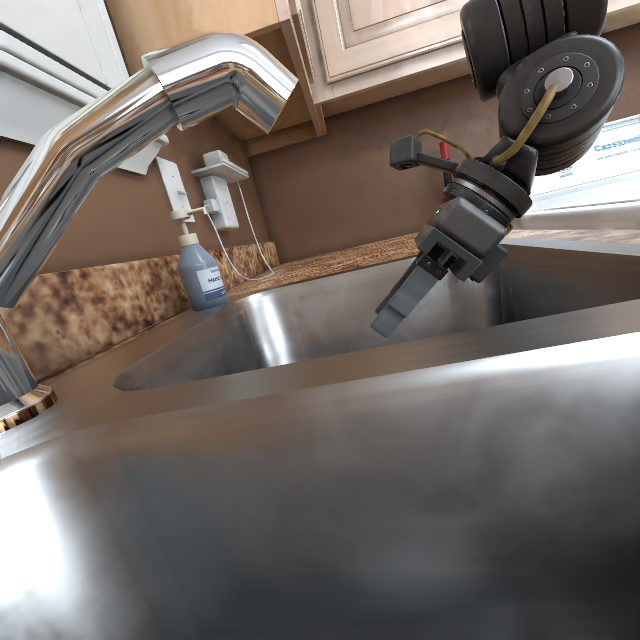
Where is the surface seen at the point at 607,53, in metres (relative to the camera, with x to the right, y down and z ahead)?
(0.185, -0.171, 0.198)

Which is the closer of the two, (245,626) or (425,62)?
(245,626)

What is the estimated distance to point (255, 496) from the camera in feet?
0.522

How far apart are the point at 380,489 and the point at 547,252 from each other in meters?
0.310

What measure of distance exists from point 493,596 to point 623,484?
86 millimetres

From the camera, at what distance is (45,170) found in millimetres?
182

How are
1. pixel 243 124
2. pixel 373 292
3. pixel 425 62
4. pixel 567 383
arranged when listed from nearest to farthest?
1. pixel 567 383
2. pixel 373 292
3. pixel 425 62
4. pixel 243 124

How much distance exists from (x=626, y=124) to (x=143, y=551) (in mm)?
1423

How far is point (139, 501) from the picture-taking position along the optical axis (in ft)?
0.549

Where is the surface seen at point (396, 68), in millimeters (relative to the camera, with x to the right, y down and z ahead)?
(206, -677, 831)

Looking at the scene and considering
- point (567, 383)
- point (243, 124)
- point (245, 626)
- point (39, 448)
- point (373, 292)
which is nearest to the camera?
point (567, 383)

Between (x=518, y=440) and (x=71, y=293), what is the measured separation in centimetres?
42.4

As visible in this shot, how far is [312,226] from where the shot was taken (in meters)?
1.258

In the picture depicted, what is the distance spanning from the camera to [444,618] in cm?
16.6

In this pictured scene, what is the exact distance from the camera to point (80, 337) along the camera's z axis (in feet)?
1.119

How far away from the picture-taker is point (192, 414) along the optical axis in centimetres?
15.5

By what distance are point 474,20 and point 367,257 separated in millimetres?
494

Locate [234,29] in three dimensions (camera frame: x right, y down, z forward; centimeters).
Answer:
(-14.7, -49.8, 52.9)

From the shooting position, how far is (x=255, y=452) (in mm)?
153

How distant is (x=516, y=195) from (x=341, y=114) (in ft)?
3.676

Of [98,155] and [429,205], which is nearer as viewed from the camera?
[98,155]

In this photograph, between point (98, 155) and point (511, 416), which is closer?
point (511, 416)

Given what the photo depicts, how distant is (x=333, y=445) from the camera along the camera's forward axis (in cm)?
14.7
